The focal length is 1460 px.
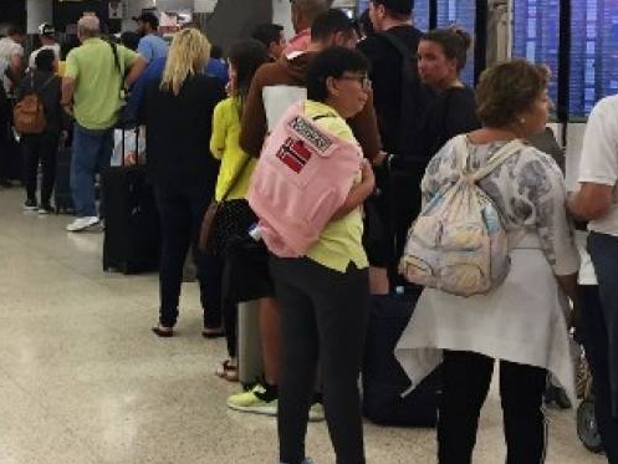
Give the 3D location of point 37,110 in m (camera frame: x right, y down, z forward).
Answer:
(-2.25, -1.02, 12.07)

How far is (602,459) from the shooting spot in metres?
5.23

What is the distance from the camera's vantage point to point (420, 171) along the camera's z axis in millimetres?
5443

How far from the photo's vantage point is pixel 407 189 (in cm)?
549

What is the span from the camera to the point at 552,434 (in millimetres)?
5589

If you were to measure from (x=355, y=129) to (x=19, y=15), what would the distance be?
20694 millimetres

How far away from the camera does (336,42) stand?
5.38m

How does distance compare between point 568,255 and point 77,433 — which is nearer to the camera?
point 568,255

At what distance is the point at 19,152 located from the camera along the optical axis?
14971 millimetres

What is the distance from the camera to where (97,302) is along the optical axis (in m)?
8.14

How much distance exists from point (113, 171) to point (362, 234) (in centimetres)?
436

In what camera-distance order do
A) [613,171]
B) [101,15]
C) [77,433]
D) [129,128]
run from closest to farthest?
[613,171] → [77,433] → [129,128] → [101,15]

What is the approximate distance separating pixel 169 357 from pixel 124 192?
2235mm

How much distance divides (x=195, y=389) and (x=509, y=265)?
225cm

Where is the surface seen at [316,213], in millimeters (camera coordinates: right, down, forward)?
(21, -54, 4267)

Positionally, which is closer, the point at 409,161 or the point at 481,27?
the point at 409,161

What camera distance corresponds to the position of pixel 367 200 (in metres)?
4.88

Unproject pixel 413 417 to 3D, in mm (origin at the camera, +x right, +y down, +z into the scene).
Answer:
(396, 705, 5570)

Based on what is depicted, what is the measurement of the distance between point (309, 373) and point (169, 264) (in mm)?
2679

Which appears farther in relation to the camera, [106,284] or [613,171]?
[106,284]

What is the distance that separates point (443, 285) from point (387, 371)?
1393mm

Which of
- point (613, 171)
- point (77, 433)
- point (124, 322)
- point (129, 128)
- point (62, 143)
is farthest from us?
point (62, 143)

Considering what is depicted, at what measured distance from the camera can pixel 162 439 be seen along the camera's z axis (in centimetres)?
533
